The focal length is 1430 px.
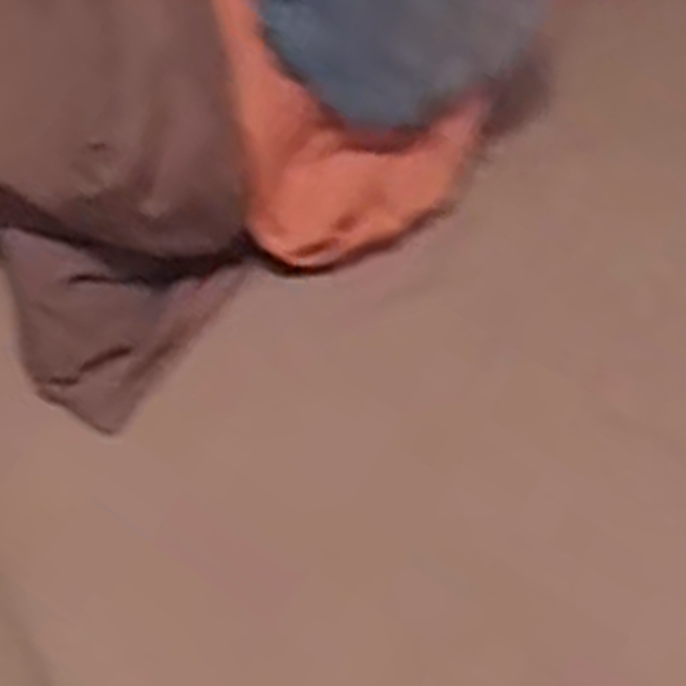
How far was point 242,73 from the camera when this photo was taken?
100.0cm

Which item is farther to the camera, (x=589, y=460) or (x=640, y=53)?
(x=640, y=53)

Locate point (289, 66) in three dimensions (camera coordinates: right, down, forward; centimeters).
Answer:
(-3.9, -19.7, 101.1)

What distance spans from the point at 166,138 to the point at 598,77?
345 mm

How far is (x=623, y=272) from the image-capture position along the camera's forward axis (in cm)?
104.8

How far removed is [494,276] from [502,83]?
14.9 cm

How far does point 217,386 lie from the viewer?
100.7 centimetres

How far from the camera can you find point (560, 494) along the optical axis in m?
1.002

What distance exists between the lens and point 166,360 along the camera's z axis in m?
1.013

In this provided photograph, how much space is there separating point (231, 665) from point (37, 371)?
0.846 ft

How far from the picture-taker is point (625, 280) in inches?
41.15

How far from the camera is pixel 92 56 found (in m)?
1.003

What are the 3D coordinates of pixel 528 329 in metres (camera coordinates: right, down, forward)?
(0.134, -0.010, 1.037)

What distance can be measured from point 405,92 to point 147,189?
0.214 meters

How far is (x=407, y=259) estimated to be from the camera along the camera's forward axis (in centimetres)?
105.7

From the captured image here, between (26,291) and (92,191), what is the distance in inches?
4.15

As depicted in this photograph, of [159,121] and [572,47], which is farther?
[572,47]

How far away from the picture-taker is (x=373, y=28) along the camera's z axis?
40.38 inches

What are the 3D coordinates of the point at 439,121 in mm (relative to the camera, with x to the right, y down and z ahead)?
(72, -165, 1065)

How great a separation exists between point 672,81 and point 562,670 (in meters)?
0.454
